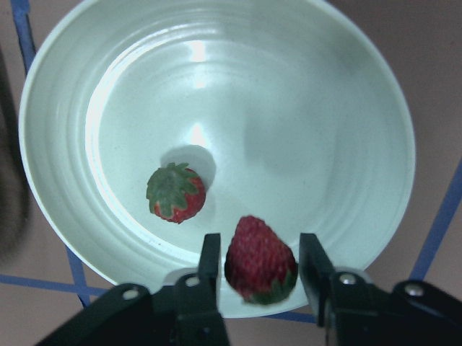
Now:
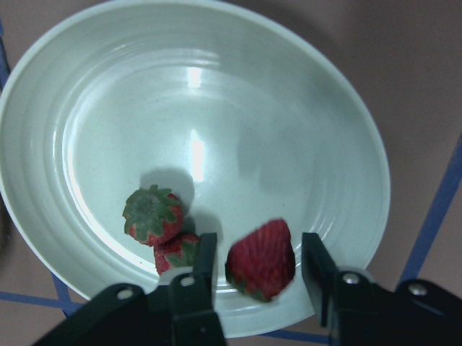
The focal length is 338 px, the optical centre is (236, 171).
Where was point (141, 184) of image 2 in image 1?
[161, 164]
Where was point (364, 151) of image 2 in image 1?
[386, 124]
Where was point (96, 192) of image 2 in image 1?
[117, 172]
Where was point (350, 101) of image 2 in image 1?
[375, 72]
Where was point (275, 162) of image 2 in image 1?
[295, 139]
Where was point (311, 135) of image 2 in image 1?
[333, 111]
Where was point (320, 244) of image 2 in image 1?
on the gripper
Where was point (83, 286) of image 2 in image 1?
[102, 267]
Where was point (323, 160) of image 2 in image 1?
[343, 136]
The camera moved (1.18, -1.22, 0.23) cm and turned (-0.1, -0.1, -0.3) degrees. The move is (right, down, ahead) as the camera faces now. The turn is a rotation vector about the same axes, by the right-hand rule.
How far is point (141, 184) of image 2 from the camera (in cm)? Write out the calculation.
Match in image 1: (161, 164)
Lens distortion: small
Without the rotation = (161, 164) rotated by (0.1, 0.1, 0.3) degrees = (162, 163)
Shift in x = 162 - 141 = 21 px
Pixels from centre = 162 - 236 = -74 px
Depth = (focal length × move right - pixels from centre × move ahead) / shift = (338 × 1.18 - (-74) × 0.23) / 21 = (398.84 - (-17.02)) / 21 = 415.86 / 21 = 19.8 cm
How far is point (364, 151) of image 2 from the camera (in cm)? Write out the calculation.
Match in image 1: (386, 124)
Lens distortion: small
Without the rotation = (386, 124) rotated by (0.1, 0.1, 0.3) degrees = (387, 124)
Shift in y = 124 - 151 = -27 px
Pixels from centre = 124 - 171 = -47 px
Depth = (focal length × move down - pixels from centre × move ahead) / shift = (338 × (-1.22) - (-47) × 0.23) / (-27) = (-412.36 - (-10.81)) / (-27) = -401.55 / (-27) = 14.9 cm
